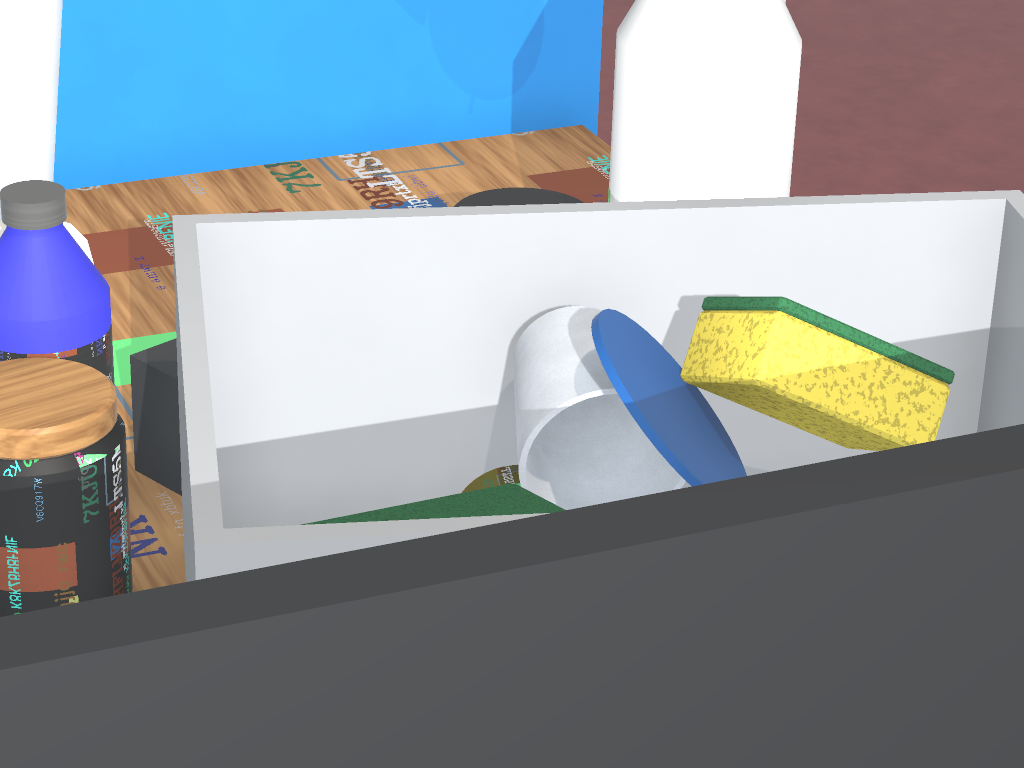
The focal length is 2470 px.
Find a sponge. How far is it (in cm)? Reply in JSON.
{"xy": [816, 373], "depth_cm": 104.5}
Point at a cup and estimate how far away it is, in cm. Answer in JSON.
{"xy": [584, 433], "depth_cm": 113.8}
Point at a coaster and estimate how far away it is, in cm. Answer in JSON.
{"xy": [664, 401], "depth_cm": 104.1}
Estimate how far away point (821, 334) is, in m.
1.046
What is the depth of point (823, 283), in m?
1.169
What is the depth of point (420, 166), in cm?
165.0
